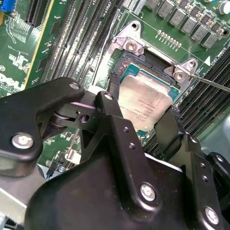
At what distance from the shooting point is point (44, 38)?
126 mm

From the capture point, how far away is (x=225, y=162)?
0.110 m

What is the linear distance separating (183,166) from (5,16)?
0.164 meters

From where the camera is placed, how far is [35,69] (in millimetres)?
141

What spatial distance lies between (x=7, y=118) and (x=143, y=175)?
0.051m

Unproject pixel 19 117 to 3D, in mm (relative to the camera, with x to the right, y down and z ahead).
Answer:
(-34, 1, 71)

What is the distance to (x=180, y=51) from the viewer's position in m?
0.149

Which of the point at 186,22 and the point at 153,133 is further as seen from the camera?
the point at 153,133

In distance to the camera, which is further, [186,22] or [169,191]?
[186,22]

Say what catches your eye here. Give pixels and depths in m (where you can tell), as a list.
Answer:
- socket [139, 62]
- thin retention lever [228, 89]: 0.111 m
- cpu [144, 100]: 0.144 m

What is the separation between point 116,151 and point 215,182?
0.218 ft

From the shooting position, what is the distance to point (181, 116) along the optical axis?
0.179 m

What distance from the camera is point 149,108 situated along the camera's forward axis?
0.148 m

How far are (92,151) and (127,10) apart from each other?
10.5 cm

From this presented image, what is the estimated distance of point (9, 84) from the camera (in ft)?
0.588

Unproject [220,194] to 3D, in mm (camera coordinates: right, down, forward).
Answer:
(56, 42, 97)

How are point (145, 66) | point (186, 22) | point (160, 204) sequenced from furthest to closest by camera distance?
1. point (145, 66)
2. point (186, 22)
3. point (160, 204)

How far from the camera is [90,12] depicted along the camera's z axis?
0.138m
